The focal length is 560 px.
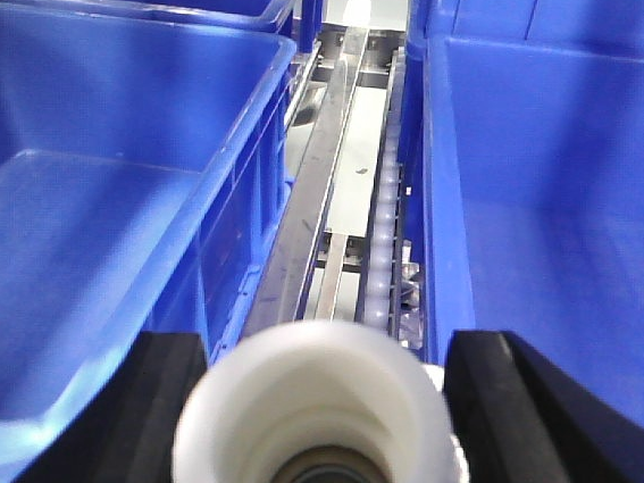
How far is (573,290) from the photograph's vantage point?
516 mm

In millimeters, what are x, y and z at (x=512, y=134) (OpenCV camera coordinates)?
(187, -105, 554)

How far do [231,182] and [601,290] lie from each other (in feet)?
1.148

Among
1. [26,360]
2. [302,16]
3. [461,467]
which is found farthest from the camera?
[302,16]

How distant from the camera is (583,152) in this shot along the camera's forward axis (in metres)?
0.553

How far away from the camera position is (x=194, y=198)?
0.318m

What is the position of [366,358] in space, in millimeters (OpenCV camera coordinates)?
(8, 20, 99)

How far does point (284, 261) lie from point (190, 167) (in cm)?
17.4

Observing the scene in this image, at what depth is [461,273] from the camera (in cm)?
28.2

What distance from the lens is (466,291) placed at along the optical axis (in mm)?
273

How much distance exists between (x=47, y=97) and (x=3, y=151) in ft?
0.243

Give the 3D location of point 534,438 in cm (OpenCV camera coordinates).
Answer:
(3.0, 2.8, 8.2)

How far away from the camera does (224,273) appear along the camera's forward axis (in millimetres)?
413

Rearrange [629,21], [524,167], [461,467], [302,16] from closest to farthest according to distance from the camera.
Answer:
[461,467], [629,21], [524,167], [302,16]

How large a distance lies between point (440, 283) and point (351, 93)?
58.2 centimetres

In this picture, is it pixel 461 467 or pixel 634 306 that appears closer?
pixel 461 467

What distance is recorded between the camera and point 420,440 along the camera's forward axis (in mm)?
86

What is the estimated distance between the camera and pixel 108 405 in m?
0.090

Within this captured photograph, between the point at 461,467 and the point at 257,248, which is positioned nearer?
the point at 461,467

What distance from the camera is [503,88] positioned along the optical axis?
52.8 centimetres

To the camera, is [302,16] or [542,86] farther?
[302,16]

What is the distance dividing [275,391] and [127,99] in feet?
1.789

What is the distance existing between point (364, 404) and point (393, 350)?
0.011 m
